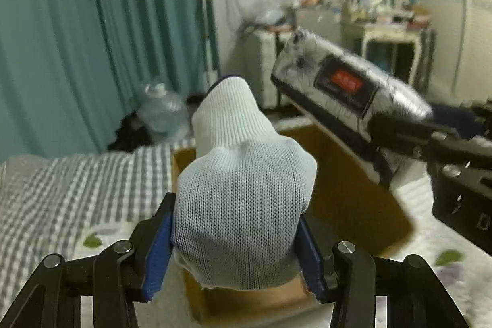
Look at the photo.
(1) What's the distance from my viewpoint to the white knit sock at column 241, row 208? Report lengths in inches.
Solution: roughly 3.5 in
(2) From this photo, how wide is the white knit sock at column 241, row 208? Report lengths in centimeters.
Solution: roughly 5.7 cm
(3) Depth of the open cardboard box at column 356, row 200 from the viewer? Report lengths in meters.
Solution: roughly 0.287 m
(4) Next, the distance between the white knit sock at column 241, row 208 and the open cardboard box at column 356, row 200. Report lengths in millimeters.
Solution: roughly 257 mm
